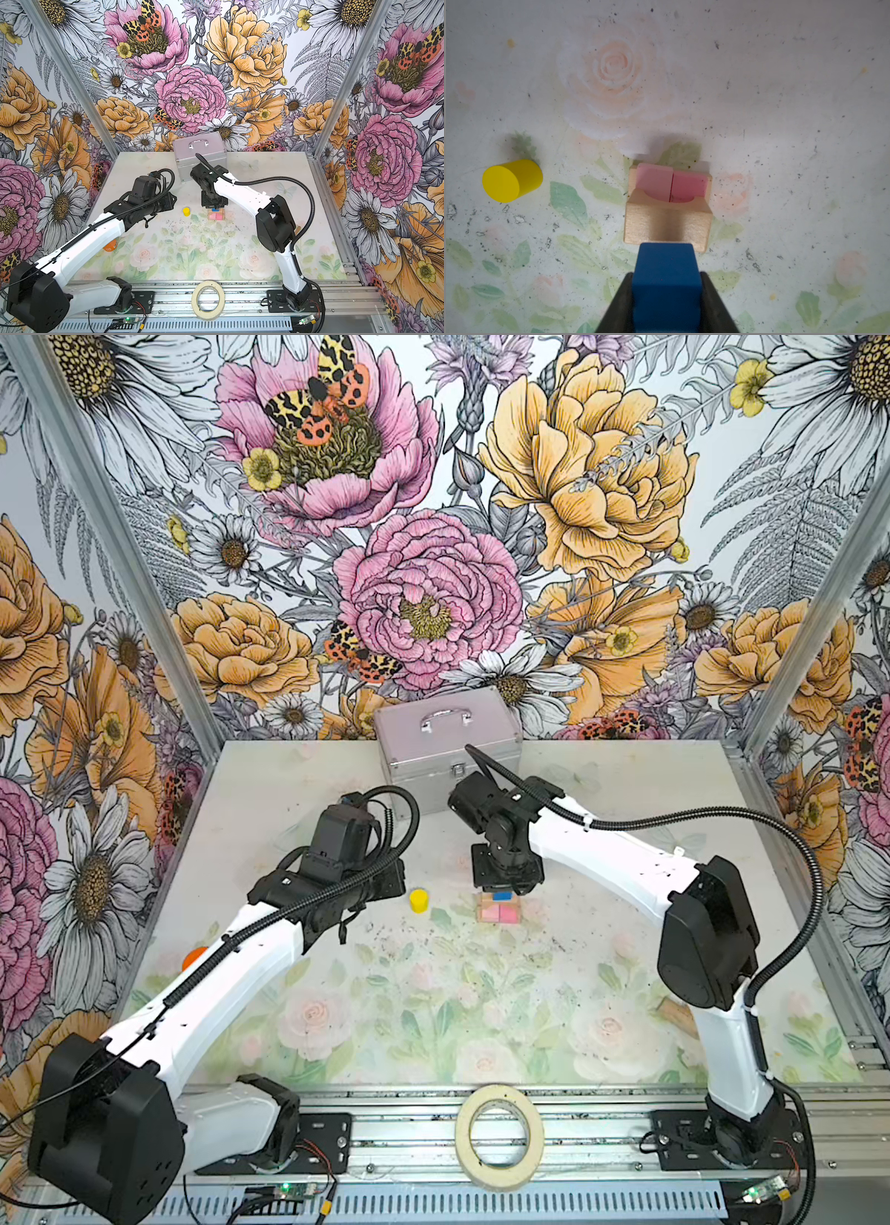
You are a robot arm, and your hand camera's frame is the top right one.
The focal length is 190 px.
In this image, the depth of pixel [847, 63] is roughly 162 millimeters.
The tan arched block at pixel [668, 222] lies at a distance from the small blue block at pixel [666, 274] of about 44 millimeters.
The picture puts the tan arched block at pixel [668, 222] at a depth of 125 millimeters.
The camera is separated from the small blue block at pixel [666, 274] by 81 millimeters.
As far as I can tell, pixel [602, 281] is 203 millimeters from the camera.
